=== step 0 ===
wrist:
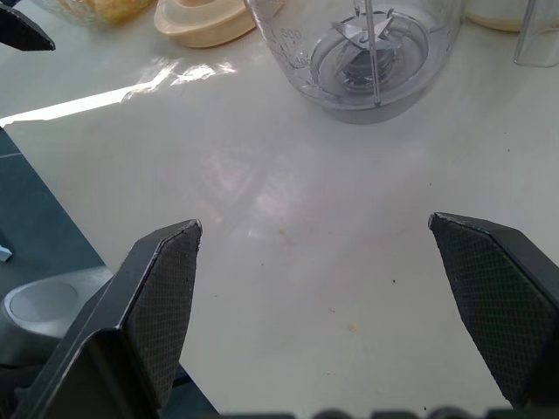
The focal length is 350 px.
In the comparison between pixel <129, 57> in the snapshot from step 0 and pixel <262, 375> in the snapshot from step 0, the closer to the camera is pixel <262, 375> in the snapshot from step 0.
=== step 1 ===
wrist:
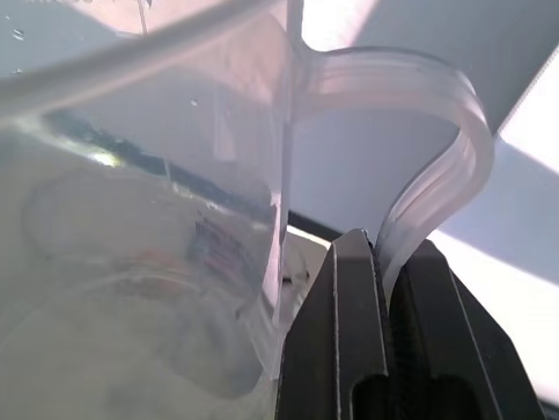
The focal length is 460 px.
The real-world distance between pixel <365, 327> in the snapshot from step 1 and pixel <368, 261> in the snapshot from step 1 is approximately 1 cm.
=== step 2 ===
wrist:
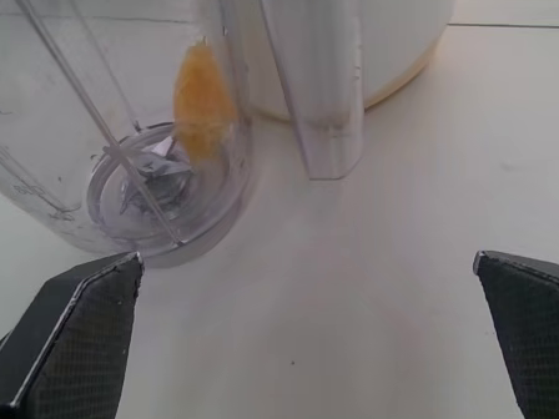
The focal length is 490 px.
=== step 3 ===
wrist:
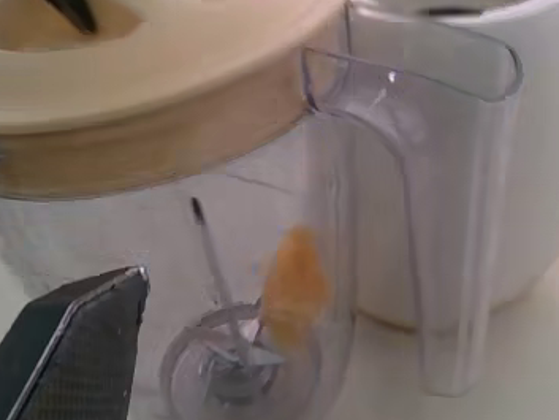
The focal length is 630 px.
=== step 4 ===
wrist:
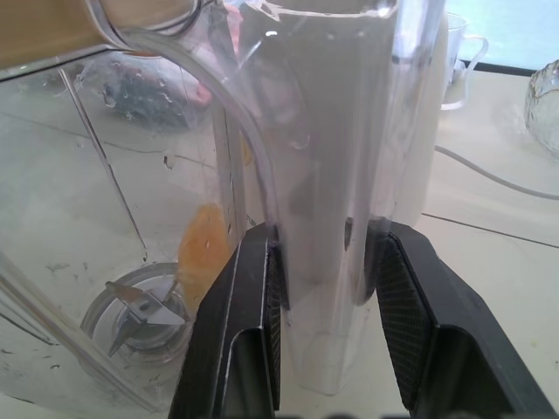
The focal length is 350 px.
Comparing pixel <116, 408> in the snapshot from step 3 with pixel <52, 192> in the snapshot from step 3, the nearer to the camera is pixel <116, 408> in the snapshot from step 3.
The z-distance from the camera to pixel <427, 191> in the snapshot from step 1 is 7 cm.
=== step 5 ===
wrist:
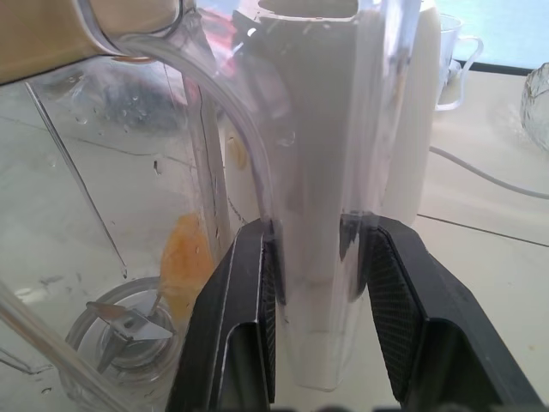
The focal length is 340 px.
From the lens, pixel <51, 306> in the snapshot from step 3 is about 8 cm away.
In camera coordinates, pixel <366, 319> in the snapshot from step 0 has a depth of 17 cm.
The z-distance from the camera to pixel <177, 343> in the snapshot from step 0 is 8 cm.
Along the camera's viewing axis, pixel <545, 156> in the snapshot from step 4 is 34 cm out.
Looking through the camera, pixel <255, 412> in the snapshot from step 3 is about 27 cm away.
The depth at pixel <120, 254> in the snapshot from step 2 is 9 cm.
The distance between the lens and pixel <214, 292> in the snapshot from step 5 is 6 cm.
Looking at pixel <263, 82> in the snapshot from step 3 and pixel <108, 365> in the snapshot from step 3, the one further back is pixel <263, 82> in the snapshot from step 3.
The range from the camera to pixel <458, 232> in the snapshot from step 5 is 26 cm.
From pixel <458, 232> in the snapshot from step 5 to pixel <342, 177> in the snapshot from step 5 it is 23 cm.
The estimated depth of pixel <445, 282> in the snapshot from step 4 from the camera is 7 cm.
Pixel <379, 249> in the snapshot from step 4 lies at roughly 8 cm from the camera.
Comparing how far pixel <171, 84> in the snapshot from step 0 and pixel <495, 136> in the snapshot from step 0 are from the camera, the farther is pixel <171, 84> in the snapshot from step 0.
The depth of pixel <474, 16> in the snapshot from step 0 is 22 cm.
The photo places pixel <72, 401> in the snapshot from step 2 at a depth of 6 cm.
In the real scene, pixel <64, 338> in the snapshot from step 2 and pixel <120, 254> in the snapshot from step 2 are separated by 3 cm, point to point.
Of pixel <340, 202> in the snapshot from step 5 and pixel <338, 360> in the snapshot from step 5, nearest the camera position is pixel <340, 202> in the snapshot from step 5.
